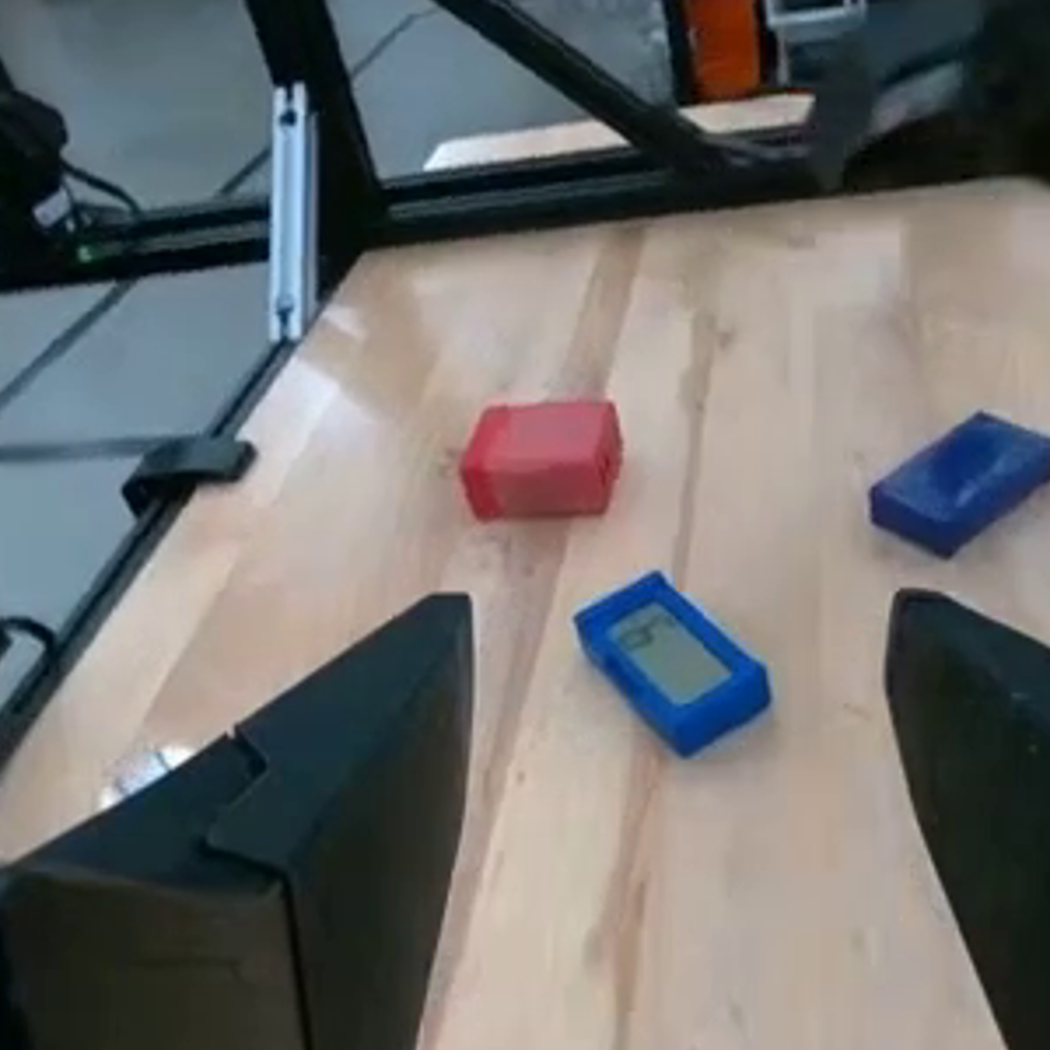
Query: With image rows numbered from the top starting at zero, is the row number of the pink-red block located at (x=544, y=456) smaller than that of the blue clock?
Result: yes
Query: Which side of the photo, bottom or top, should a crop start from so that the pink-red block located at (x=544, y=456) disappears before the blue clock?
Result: top
